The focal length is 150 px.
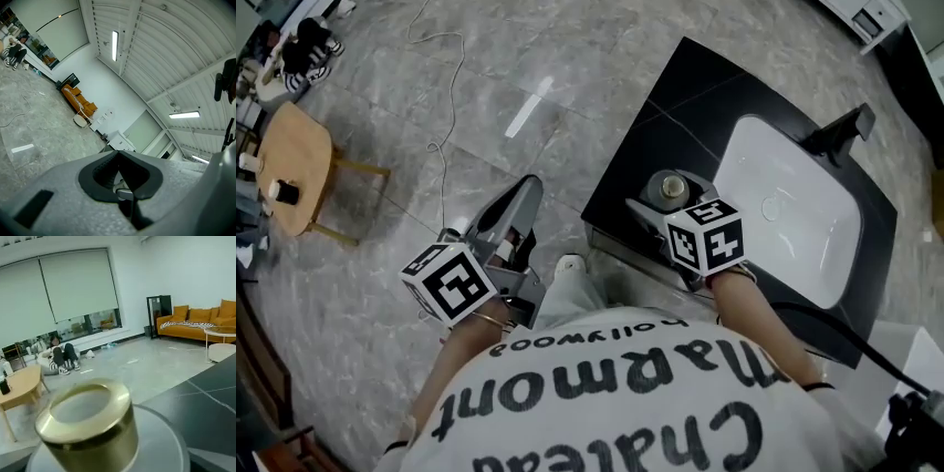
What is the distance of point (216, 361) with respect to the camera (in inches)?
72.72

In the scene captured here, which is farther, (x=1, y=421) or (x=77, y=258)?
(x=77, y=258)

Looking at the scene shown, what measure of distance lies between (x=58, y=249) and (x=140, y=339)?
3060 mm

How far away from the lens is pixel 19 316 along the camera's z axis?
117.96 inches

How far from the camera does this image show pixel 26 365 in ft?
10.025

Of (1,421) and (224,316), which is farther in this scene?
(224,316)

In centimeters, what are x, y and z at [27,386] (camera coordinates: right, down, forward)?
(-80.1, 26.8, 113.5)

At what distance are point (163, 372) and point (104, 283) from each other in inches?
116.06

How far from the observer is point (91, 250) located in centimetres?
339.7

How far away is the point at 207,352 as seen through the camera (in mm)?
2239

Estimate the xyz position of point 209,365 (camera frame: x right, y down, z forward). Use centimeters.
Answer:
(127.1, 12.3, 186.1)

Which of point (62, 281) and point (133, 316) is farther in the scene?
point (133, 316)

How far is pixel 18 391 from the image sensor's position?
1066mm

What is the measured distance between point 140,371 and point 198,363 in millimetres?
857

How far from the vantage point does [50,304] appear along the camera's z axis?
10.771ft

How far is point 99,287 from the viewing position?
370.7cm

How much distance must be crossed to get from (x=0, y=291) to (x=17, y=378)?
2640mm

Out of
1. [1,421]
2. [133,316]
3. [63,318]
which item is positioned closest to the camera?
[1,421]

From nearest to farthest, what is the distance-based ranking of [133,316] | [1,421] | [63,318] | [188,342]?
1. [1,421]
2. [188,342]
3. [63,318]
4. [133,316]

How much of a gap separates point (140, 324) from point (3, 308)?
3567 mm

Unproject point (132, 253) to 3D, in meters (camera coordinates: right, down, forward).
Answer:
(0.400, -2.794, 3.719)

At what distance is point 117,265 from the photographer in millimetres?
3635

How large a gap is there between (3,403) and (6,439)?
586 millimetres
